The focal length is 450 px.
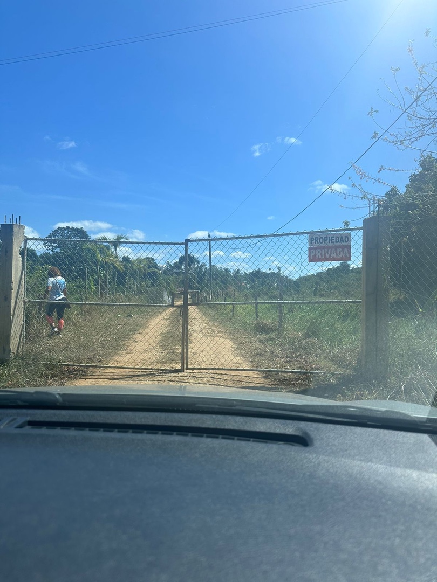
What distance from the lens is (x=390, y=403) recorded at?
8.91 feet

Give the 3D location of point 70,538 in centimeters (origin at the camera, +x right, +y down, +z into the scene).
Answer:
(-49, 81, 147)

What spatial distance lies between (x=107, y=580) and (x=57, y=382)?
16.3ft

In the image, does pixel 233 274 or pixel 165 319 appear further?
pixel 165 319

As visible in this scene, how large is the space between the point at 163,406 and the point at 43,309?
229 inches

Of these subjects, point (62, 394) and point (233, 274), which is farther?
point (233, 274)

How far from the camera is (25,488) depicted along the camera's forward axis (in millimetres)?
1775

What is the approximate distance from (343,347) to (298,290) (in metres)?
1.37

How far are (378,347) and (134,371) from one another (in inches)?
132

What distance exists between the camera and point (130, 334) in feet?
35.6

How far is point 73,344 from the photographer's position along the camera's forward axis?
778 cm

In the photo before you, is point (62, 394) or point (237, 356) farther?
point (237, 356)

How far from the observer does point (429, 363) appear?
518cm

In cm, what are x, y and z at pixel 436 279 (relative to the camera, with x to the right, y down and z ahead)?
(362, -19, 742)

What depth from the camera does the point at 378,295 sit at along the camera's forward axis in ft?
18.4

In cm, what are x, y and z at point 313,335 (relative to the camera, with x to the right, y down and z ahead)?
(188, 88, 881)

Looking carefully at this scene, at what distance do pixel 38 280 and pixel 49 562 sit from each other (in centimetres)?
701

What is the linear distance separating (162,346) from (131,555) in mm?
8200

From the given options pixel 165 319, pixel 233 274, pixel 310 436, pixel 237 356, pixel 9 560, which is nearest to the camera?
pixel 9 560

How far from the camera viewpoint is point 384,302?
5.59m

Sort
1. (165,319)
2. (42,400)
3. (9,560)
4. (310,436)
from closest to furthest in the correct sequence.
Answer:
(9,560)
(310,436)
(42,400)
(165,319)

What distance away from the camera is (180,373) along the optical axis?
6238 millimetres

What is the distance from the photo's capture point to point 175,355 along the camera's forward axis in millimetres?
8078
